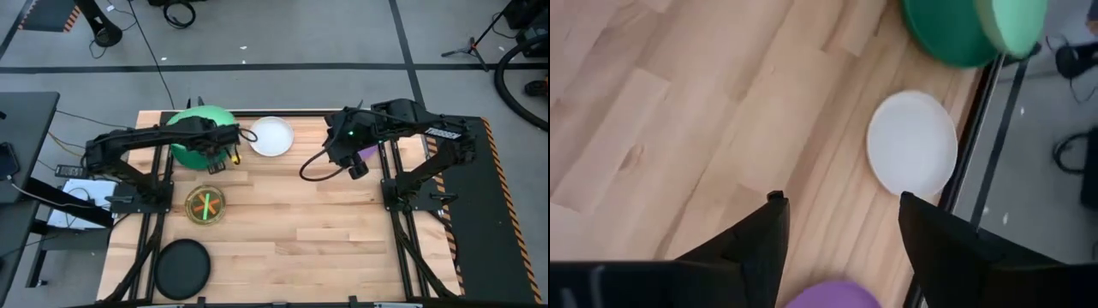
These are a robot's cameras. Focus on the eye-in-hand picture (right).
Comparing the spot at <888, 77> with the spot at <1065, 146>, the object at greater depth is the spot at <1065, 146>.
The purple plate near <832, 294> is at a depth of 43.1 centimeters.
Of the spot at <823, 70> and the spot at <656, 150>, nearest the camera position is the spot at <656, 150>.
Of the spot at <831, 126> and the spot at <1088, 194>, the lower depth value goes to the spot at <831, 126>.
